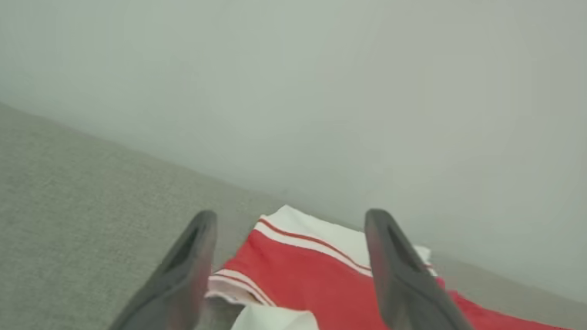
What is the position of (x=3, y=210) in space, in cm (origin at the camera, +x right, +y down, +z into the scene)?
(-16.5, 2.5, 20.3)

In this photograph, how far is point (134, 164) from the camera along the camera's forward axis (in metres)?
0.315

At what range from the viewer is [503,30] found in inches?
18.28

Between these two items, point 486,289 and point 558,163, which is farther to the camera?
point 558,163

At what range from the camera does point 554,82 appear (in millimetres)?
494

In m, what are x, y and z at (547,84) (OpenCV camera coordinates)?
(0.328, -0.103, 0.494)

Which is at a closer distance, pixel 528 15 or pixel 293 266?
pixel 293 266

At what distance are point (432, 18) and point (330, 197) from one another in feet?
0.834

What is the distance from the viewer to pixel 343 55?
0.461 m

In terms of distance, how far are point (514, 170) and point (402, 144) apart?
6.93 inches

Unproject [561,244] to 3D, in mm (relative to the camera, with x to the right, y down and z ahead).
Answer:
(440, 130, 597)

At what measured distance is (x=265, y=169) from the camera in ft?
1.671

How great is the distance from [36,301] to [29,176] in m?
0.111

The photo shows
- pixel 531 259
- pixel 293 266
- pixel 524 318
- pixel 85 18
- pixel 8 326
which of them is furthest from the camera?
pixel 531 259

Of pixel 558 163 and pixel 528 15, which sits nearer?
pixel 528 15

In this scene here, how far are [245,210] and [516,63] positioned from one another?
15.52 inches

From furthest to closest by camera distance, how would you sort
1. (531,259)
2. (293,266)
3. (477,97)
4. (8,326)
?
(531,259)
(477,97)
(293,266)
(8,326)

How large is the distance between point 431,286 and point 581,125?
0.581 meters

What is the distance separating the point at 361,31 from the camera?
17.82 inches

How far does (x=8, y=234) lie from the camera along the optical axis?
189 mm

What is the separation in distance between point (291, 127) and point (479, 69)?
0.244 metres

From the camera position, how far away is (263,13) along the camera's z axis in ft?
1.433

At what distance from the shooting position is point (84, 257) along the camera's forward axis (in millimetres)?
195
